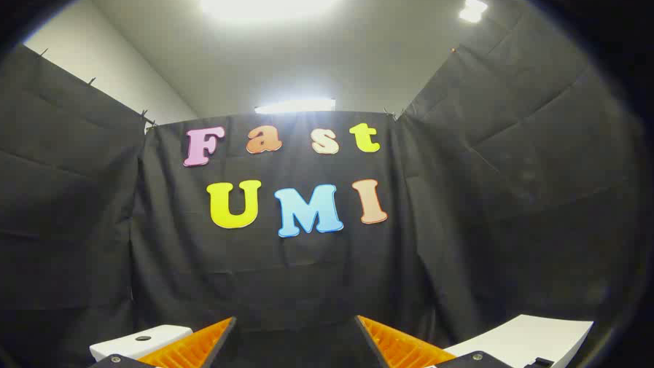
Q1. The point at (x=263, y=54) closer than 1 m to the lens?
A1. no

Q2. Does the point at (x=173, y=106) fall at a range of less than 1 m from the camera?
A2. no

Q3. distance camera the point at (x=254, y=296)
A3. Estimated at 1.01 m.

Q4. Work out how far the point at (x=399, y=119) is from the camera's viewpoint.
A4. It's 1.75 m away.

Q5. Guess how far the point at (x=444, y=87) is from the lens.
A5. Estimated at 1.15 m.

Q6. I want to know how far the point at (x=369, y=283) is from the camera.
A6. Depth: 1.10 m.

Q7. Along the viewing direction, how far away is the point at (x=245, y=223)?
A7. The camera is 1.22 m from the point at (x=245, y=223).

